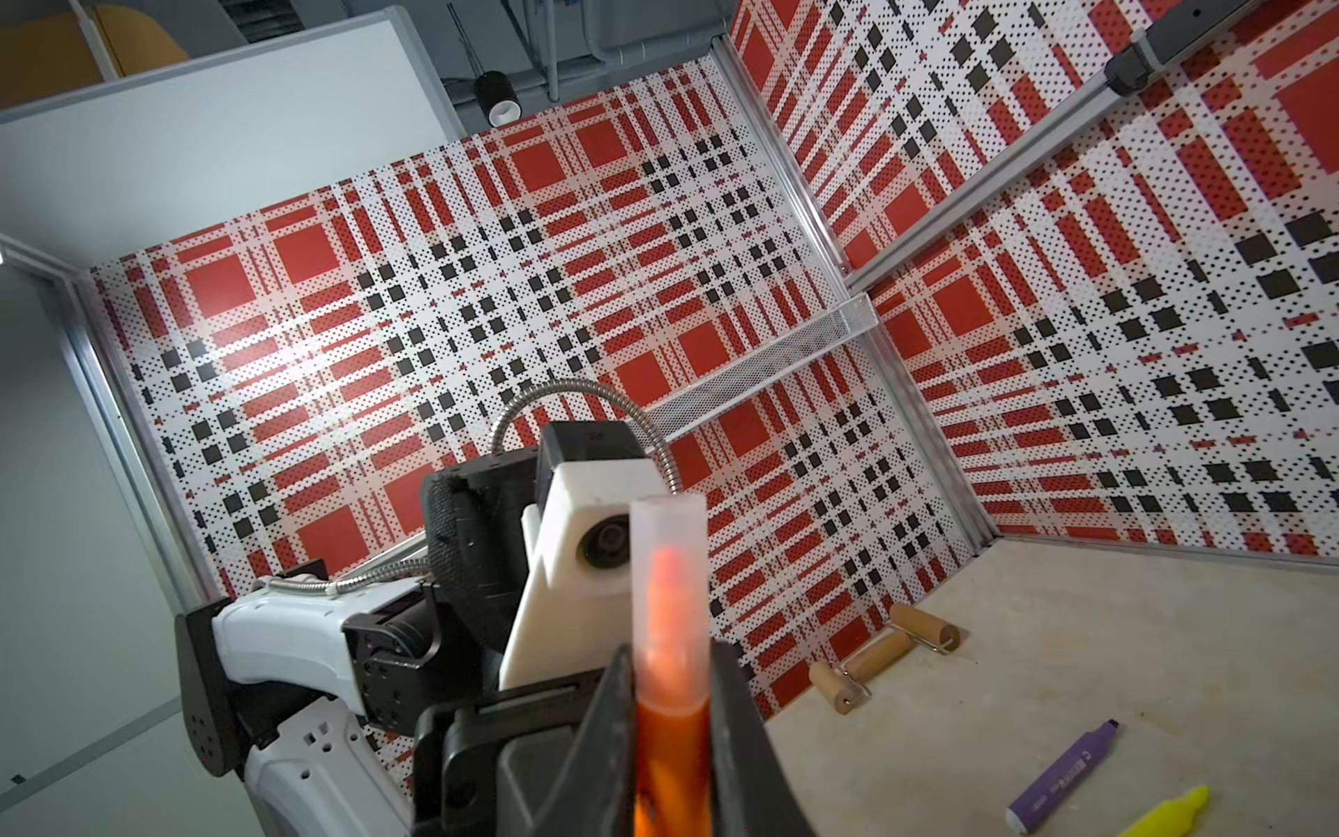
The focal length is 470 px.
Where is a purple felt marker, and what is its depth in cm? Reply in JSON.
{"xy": [1095, 739], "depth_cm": 37.4}
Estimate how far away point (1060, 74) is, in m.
0.456
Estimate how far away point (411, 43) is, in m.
0.769
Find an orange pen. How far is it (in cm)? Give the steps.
Pixel: (671, 623)
Opposite edges: (634, 666), (708, 665)
Size in the image = sqrt((708 - 634)**2 + (666 - 665)**2) = 74 px
Physical size ~ 1.3 cm
Depth = focal length * physical size / size in the image = 470 * 1.3 / 74 = 8.3 cm
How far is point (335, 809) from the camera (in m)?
0.337
